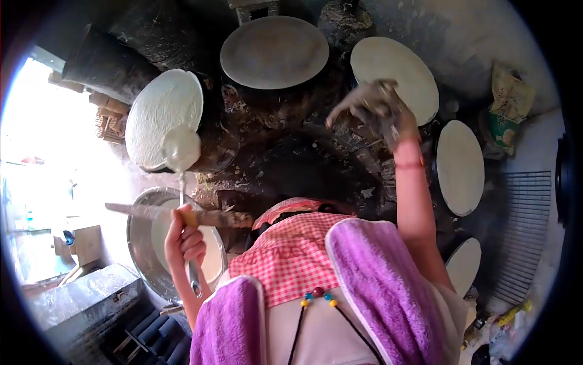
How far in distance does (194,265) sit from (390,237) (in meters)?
0.33

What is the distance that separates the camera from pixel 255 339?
5.79 inches

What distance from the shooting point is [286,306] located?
0.19m

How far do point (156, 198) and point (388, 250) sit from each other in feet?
2.74

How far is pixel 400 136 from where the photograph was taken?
0.994 feet

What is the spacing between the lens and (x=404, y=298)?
136 mm

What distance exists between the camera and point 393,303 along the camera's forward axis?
0.14 metres

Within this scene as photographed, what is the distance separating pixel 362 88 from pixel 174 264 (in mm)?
535

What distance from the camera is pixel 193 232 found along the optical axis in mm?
294

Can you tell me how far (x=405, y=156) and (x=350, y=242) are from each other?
20.4 centimetres

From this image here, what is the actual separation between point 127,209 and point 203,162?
0.46 meters

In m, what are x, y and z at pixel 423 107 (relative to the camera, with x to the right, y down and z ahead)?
(0.491, -0.263, 0.495)

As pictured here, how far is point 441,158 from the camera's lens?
49.1 centimetres

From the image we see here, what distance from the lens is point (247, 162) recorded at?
4.457 ft

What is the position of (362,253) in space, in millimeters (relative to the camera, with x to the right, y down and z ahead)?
(99, 95, 216)

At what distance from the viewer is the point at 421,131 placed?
62.7 centimetres

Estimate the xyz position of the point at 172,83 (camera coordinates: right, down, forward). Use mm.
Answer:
(-414, -354, 519)
